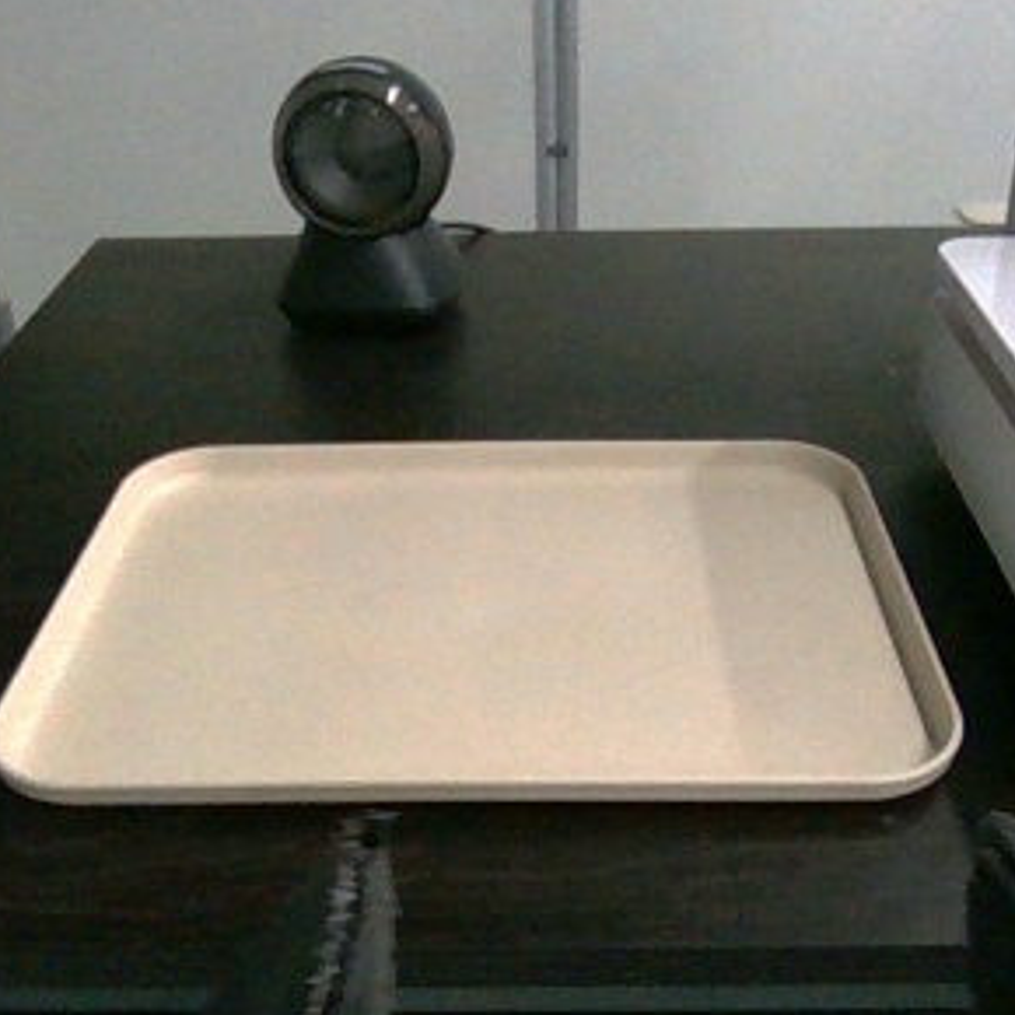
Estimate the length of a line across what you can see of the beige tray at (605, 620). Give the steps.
Real size ≈ 30.3 cm
Edge pixels: (43, 624), (918, 619)
Size in the image = √((918 − 43)² + (624 − 619)²) = 875 px
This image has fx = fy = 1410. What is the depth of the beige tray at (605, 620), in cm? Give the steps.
Depth = focal length × real size ÷ size in the image = 1410 × 30.3 ÷ 875 = 48.8 cm
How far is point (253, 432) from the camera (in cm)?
65.1
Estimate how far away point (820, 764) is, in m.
0.434
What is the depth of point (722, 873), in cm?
39.9
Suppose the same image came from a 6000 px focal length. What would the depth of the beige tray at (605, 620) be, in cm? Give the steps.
Depth = focal length × real size ÷ size in the image = 6000 × 30.3 ÷ 875 = 207.8 cm
